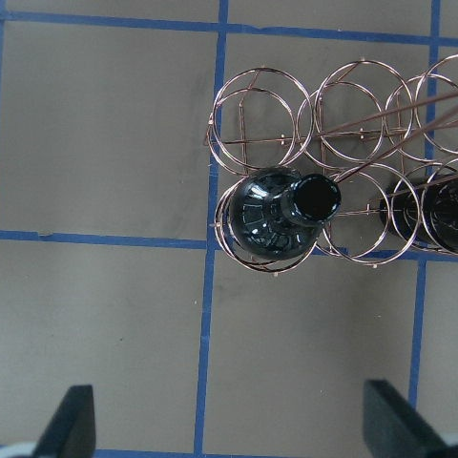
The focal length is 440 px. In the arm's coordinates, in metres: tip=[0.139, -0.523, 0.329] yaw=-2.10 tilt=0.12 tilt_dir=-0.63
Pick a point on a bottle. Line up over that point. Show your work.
Bottle: at (284, 231)
Spot straight below the gripper: (201, 291)
Gap right in the picture: about 0.054 m
Gap up in the picture: about 0.060 m
Picture right, in the arm's axes = (cos(yaw), sin(yaw)) = (cos(-2.10), sin(-2.10)) = (-0.505, -0.863)
Picture up, in the arm's axes = (-sin(yaw), cos(yaw)) = (0.863, -0.505)
Move = gap right * picture right + gap up * picture up = 0.054 * (-0.505, -0.863) + 0.060 * (0.863, -0.505) = (0.025, -0.077) m
Target = tip + move = (0.139, -0.523) + (0.025, -0.077) = (0.164, -0.600) m
Distance to move = sqrt(0.025^2 + (-0.077)^2) = 0.081 m
Lined up before moving (within 0.02 m)? 0.081 >= 0.02, so no
